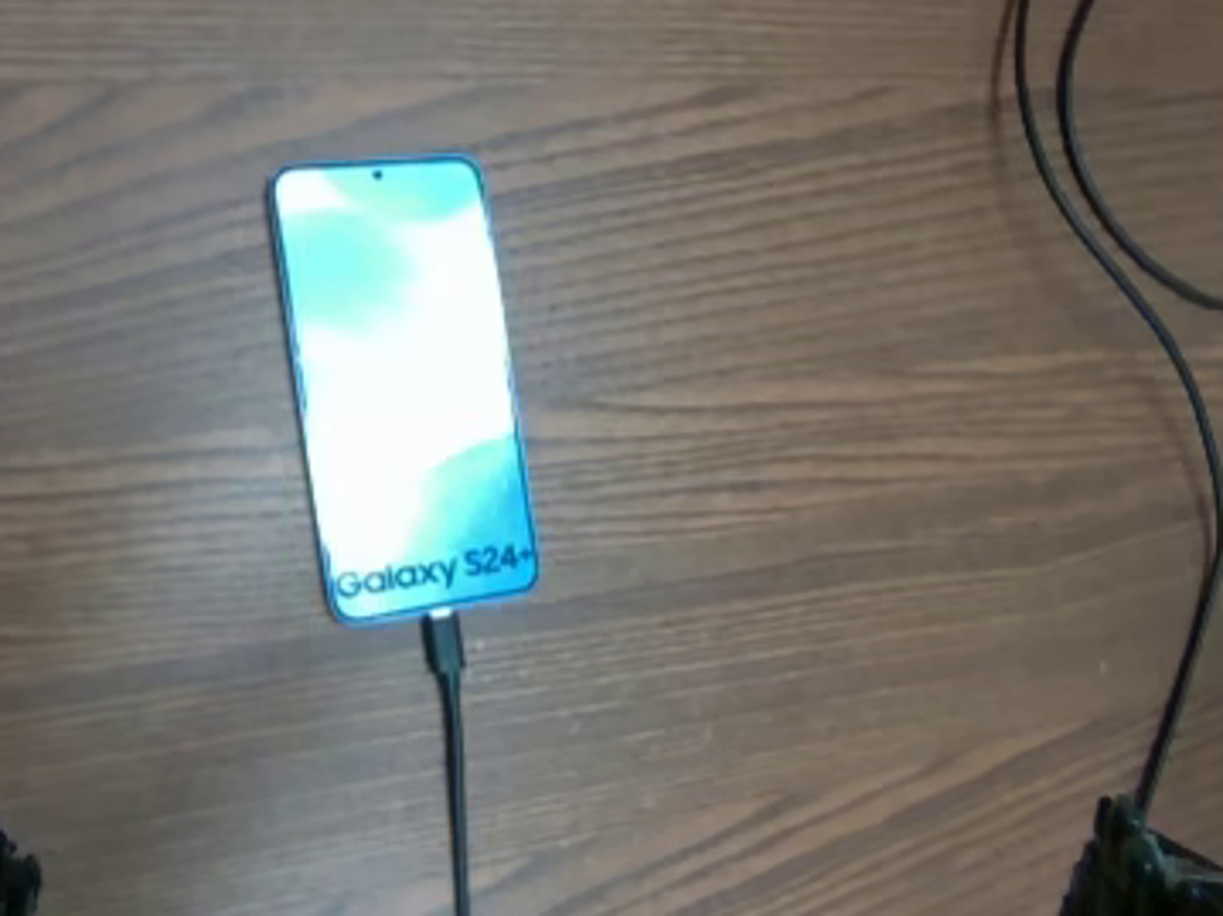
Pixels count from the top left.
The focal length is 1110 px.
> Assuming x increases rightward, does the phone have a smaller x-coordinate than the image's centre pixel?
yes
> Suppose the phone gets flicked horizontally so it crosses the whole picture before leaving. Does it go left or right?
right
